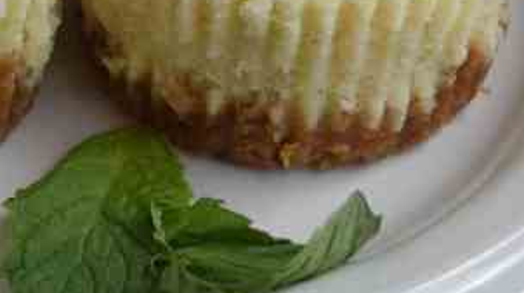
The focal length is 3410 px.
* **the mint sprig at (151, 238) distance from lens:** 393 mm
